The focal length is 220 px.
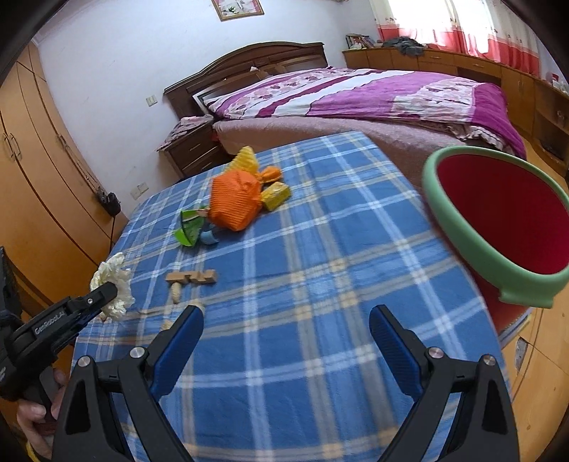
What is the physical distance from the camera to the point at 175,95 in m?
1.41

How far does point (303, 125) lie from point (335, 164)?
683 millimetres

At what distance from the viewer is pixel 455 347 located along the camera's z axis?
0.11 m

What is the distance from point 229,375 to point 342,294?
11.7 cm

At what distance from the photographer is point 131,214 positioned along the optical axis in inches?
65.20

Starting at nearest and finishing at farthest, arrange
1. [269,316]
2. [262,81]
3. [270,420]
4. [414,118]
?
1. [270,420]
2. [269,316]
3. [414,118]
4. [262,81]

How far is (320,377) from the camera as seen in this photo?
135 mm

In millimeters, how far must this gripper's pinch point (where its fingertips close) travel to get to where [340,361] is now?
61

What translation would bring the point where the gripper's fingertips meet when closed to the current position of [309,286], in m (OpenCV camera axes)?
(0.020, -0.001, 0.061)

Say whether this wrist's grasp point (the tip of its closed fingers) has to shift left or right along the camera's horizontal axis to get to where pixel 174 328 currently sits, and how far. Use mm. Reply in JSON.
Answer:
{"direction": "left", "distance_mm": 52}

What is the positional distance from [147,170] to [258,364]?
6.712 feet

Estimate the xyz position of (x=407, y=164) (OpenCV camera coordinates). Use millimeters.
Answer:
(388, -265, 584)

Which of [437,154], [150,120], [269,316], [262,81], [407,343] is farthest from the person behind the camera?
[262,81]

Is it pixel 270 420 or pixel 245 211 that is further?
pixel 245 211

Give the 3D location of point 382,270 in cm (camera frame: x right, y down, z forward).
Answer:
(8.5, 2.1, 17.7)

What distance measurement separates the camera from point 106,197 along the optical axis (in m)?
1.18

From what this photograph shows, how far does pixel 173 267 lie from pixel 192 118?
174.0cm

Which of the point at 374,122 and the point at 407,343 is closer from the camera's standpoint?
the point at 407,343

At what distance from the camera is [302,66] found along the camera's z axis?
193.4cm

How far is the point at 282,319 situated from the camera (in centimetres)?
17.7

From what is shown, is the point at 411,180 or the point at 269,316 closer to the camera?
the point at 269,316

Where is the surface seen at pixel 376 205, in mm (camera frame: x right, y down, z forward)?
(104, -47, 232)

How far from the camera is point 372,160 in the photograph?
0.985 feet

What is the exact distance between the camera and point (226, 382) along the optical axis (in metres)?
0.15

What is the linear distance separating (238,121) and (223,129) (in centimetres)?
17.5

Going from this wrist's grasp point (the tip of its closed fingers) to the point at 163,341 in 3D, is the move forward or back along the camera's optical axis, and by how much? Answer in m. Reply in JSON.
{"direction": "back", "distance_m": 0.052}

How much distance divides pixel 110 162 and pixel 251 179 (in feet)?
6.33
